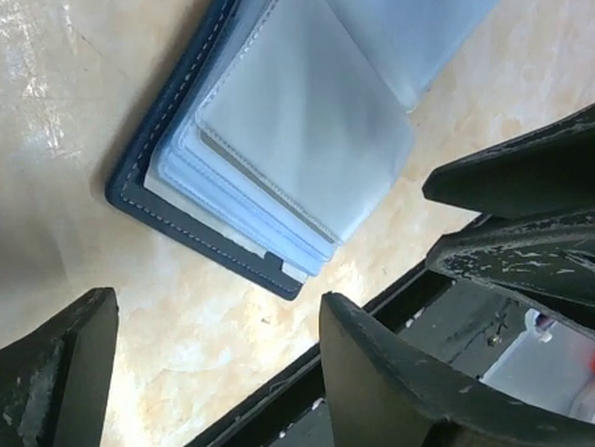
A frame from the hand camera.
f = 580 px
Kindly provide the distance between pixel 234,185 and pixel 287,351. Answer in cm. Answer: 10.0 centimeters
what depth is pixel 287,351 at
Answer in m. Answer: 0.240 meters
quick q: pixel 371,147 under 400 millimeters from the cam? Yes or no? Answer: yes
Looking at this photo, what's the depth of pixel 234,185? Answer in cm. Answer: 16.6 centimeters
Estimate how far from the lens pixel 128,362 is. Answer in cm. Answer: 17.3 centimeters
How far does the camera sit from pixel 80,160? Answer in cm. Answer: 13.8 centimeters
